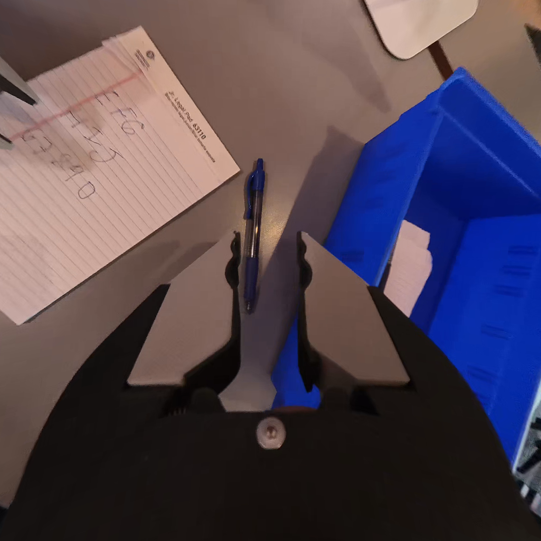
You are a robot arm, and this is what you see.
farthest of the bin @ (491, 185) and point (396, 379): bin @ (491, 185)
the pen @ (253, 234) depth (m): 0.228
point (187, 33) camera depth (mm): 200
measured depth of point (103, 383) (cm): 6.3
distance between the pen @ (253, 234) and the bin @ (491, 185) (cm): 24.8
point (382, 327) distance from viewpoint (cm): 7.9
